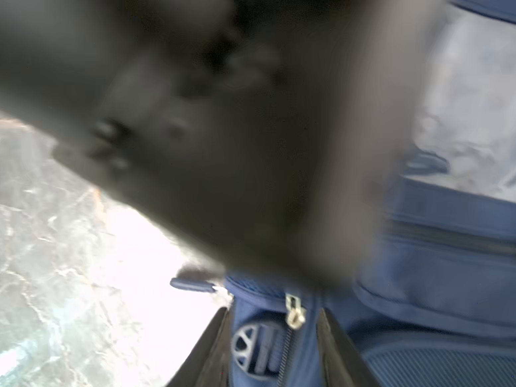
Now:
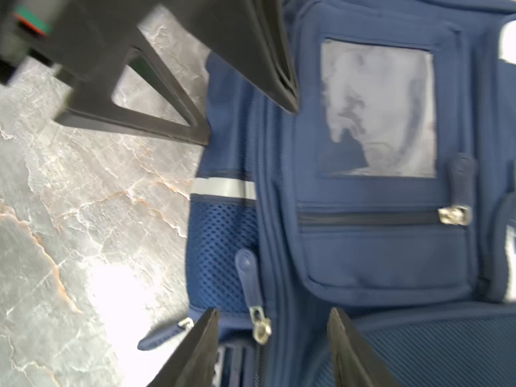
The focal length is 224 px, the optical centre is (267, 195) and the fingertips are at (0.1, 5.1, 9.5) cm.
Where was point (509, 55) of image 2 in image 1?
out of view
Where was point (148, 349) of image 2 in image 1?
[179, 288]
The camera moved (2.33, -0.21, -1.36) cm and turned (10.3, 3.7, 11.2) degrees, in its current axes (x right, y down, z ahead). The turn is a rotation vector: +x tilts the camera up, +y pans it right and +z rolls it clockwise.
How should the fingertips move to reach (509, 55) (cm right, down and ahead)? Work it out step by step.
Same point in image 1: out of view, so can't triangulate
Depth ~ 15.0 cm
Right of the camera ~ 16.3 cm
Down from the camera ~ -8.8 cm
From the fingertips = (right, down, depth) - fingertips = (16.3, -8.8, 15.0) - (0.1, 5.1, 9.5) = (16.2, -13.9, 5.5) cm
Is that point where the fingertips would close? no
